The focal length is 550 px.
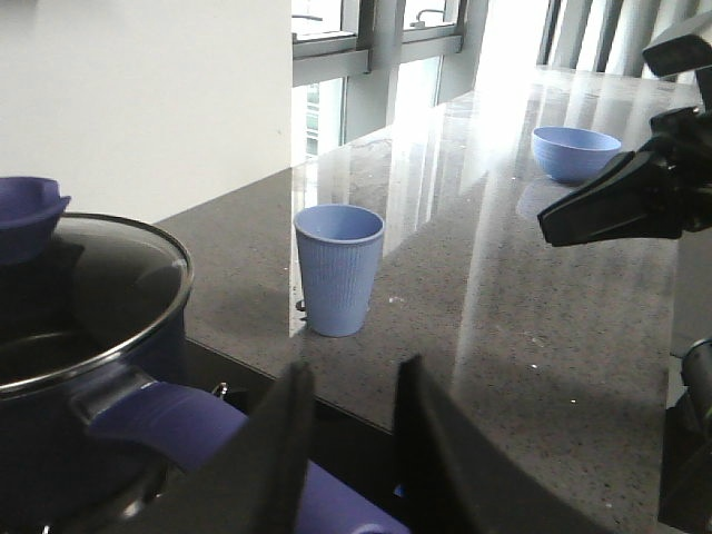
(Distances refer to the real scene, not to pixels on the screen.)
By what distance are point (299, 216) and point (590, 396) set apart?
29.8 centimetres

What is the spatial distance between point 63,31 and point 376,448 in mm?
481

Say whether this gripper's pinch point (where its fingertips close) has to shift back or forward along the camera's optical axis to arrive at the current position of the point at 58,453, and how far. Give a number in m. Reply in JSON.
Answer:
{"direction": "forward", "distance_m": 0.125}

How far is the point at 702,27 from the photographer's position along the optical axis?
34.4 centimetres

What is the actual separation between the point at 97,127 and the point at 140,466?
23.60 inches

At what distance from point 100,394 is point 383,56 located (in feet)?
5.962

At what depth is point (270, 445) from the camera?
8.6cm

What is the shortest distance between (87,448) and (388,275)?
1.404ft

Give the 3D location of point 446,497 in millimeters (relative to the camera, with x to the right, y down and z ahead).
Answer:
(13, 38, 83)

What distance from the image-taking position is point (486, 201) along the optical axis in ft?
2.882

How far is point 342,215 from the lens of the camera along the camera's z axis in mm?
524

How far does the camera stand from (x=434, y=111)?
1.458m

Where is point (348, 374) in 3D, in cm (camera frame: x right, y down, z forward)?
(-0.7, 11.3, 47.8)

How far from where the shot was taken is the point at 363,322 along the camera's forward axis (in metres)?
0.539

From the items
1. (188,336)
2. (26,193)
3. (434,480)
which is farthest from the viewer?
(188,336)

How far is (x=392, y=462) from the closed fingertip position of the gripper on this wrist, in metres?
0.302

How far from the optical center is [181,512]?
0.206 ft

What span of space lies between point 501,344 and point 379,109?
5.084 ft

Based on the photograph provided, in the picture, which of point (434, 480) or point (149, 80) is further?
point (149, 80)

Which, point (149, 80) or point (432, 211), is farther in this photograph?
point (432, 211)

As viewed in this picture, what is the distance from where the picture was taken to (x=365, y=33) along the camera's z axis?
1867 millimetres

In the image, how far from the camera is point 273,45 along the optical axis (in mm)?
832

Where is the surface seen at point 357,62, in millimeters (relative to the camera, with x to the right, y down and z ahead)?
(3, -618, 1867)

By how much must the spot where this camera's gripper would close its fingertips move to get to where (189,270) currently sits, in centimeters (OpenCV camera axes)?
(-9.3, -1.8, 19.1)

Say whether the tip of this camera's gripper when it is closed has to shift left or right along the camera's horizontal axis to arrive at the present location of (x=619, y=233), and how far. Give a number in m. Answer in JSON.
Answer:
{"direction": "right", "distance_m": 0.168}

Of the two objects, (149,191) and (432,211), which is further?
(432,211)

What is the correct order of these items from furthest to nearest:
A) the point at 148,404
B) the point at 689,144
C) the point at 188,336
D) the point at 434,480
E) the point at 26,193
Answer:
1. the point at 188,336
2. the point at 689,144
3. the point at 26,193
4. the point at 148,404
5. the point at 434,480
